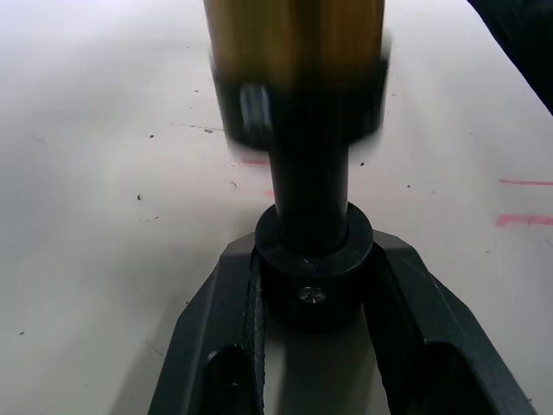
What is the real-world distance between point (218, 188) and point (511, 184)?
10.9cm

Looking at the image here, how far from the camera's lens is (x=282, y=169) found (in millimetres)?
64

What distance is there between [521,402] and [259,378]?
0.044 meters

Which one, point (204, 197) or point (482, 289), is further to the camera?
point (204, 197)

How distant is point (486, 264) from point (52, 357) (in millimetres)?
123

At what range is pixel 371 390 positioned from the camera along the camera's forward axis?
3.19 inches

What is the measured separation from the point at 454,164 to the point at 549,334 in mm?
68

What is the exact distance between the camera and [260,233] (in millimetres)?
81

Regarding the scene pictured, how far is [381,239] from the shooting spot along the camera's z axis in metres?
0.083

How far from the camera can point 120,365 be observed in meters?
0.084

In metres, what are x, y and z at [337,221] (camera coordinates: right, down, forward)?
(0.013, 0.003, 0.072)

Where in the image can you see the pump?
(297, 78)

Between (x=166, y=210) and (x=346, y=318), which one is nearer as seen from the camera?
(x=346, y=318)

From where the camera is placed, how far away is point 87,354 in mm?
85

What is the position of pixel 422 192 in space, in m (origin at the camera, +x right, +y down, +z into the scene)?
(0.053, -0.005, 0.123)

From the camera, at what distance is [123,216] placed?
116mm

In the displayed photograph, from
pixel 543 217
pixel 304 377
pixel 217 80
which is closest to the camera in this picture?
pixel 217 80

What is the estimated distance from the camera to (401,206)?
0.118 metres
